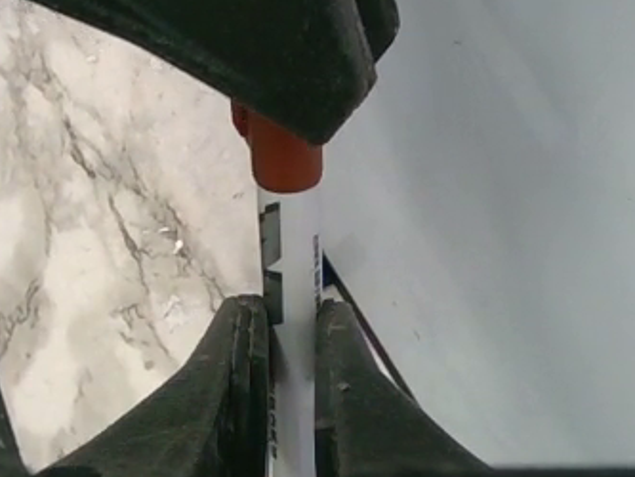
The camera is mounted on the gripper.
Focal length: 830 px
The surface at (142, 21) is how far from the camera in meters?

0.104 m

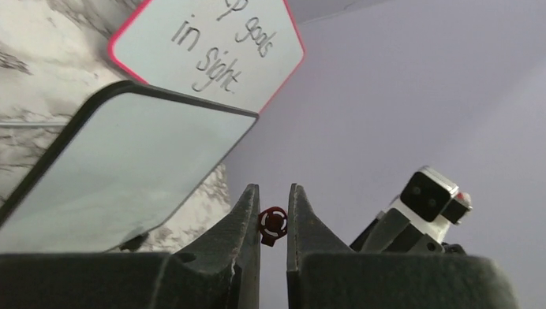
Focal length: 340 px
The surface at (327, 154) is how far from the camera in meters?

0.874 m

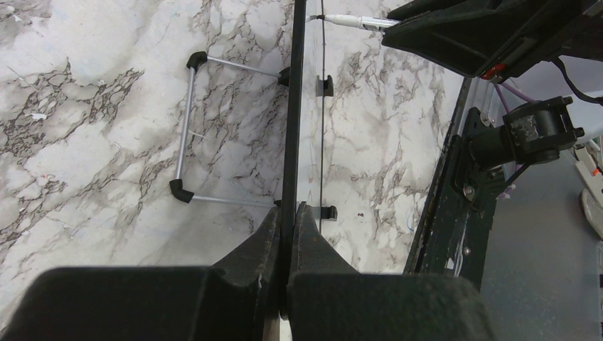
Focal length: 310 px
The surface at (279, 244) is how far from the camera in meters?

0.097 m

